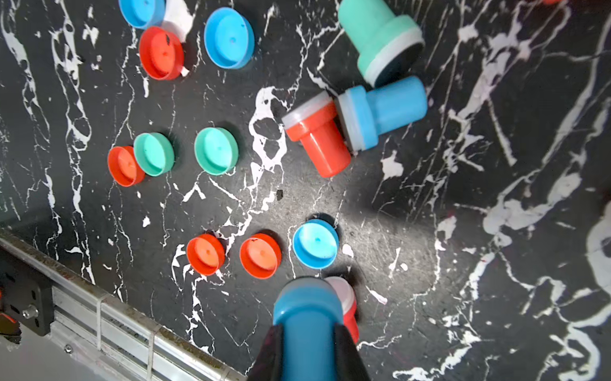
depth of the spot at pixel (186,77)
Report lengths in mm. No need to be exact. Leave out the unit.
161
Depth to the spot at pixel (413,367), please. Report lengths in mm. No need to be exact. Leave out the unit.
158
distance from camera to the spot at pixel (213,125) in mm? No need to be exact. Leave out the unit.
163
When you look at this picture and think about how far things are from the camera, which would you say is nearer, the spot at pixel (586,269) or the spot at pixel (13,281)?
spot at pixel (586,269)
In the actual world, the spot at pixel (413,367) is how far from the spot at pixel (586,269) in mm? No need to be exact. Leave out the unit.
100
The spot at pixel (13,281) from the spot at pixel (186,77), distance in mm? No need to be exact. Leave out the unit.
295
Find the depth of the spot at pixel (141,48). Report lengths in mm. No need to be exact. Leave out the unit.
159
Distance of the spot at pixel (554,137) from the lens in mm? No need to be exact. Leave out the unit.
108
